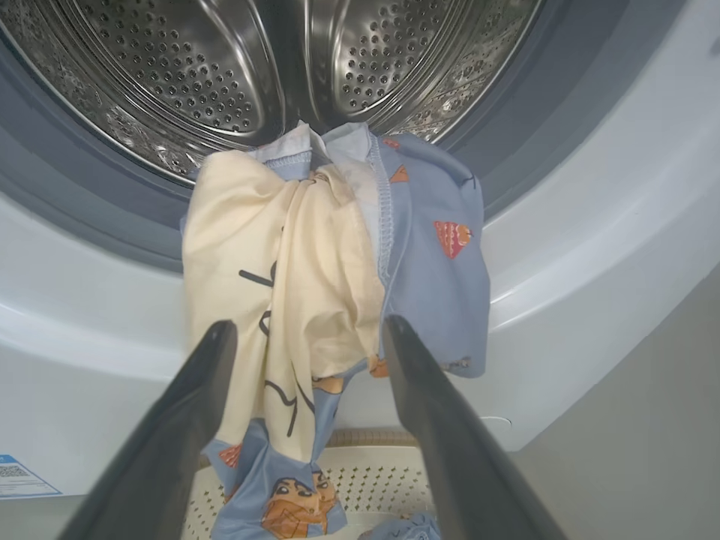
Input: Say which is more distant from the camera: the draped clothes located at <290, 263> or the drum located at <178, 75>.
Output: Looks like the drum.
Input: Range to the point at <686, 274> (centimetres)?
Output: The depth is 27.0 cm.
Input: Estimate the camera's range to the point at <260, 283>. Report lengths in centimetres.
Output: Roughly 18.1 cm from the viewpoint.
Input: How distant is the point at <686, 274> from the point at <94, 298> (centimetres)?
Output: My estimate is 38.2 cm.
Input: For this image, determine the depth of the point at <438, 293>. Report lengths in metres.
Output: 0.166 m.
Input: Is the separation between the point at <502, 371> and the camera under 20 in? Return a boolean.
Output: true
